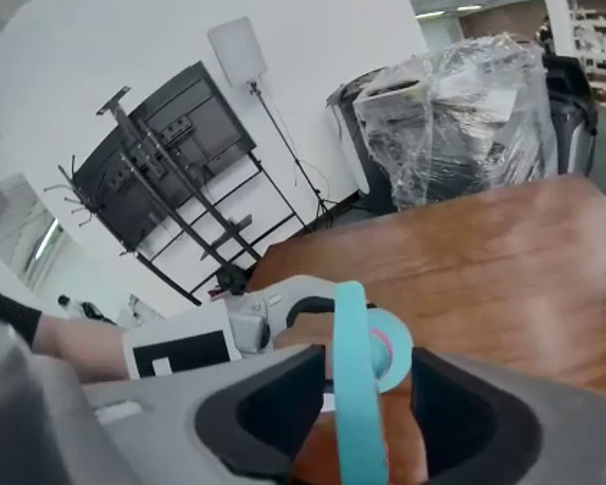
[request] Distance of point [392, 52] from the lens in m?
[reply] 1.47 meters
[request] depth of point [209, 291]
Give it in m.
[reply] 1.95 meters
[request] For this image, determine the depth of point [169, 228]. Give it in m.
[reply] 1.55 meters
[request] the depth at point [454, 133] in m?
[reply] 0.45 meters
[request] Report the point-to-point distance between point [359, 210] and point [169, 228]. Give it in m.
[reply] 1.47 meters
[request] What's the depth to point [220, 144] in m?
[reply] 1.33 meters
